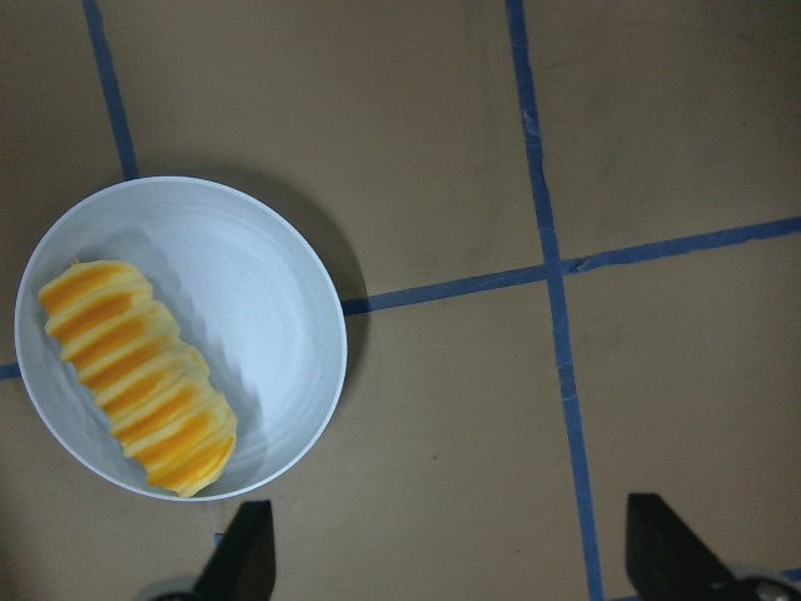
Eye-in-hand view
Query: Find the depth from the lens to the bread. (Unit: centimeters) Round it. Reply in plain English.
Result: The distance between the lens and the bread is 33 cm.
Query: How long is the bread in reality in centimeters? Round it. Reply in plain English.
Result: Judging from the image, the bread is about 15 cm long.
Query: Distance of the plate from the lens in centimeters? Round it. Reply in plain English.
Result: From the lens, the plate is about 37 cm away.
